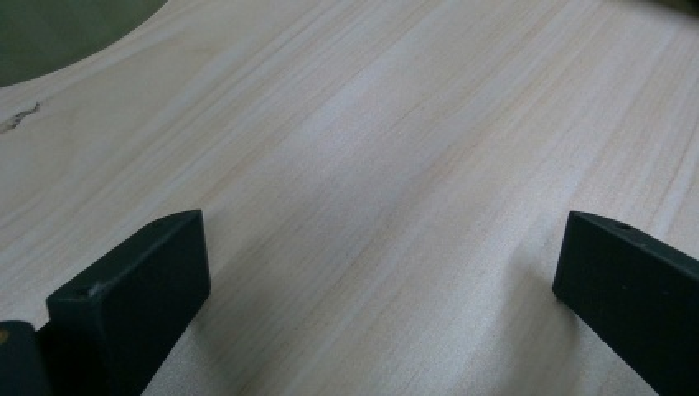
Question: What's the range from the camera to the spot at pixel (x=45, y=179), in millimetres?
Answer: 112 mm.

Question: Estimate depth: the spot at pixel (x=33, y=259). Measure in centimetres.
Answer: 10.0 cm.

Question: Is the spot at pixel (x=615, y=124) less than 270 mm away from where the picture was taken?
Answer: Yes.

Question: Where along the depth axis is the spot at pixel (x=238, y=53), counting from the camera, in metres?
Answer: 0.137 m.

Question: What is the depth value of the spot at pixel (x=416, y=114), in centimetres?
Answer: 12.4 cm.

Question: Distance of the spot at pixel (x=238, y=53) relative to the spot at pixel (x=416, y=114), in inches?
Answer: 2.8 in.

